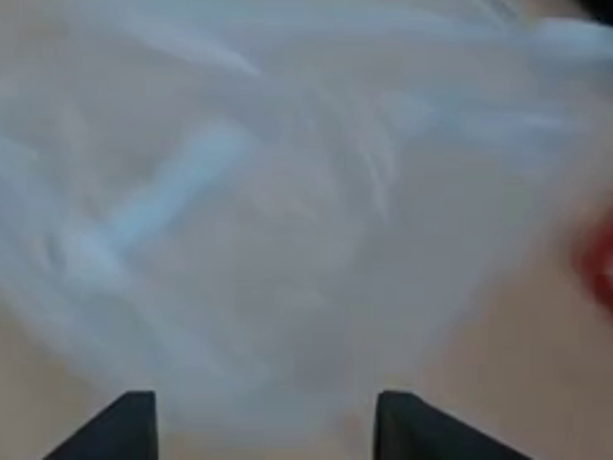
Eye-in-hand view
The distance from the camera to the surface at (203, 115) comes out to 26.9 cm.
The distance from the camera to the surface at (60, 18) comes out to 26.5 cm.
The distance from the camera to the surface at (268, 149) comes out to 27.3 cm.
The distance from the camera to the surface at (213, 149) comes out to 26.5 cm.
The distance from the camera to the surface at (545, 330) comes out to 28.3 cm.
